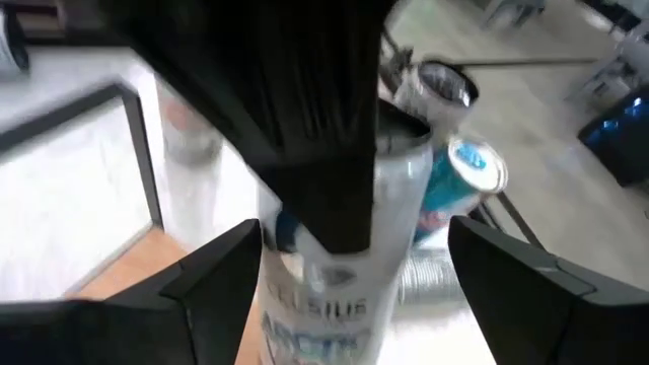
Quick one: depth of point (611,181)? No need to be exact. Answer: 2109 mm
Report the depth difference of point (541,42) with respect to point (151,115). No need to be exact. Answer: 2719 mm
How far does the camera sit from point (133,201)? No need to be exact. Answer: 279 mm
I'd like the distance from the camera to point (22,132). No need to be exact. Answer: 280 mm
What depth does the camera see point (240,233) at? No need to be exact. Answer: 91 mm
Let me check the distance from point (240,233) to point (151,115). No need to be exact. Answer: 292 mm
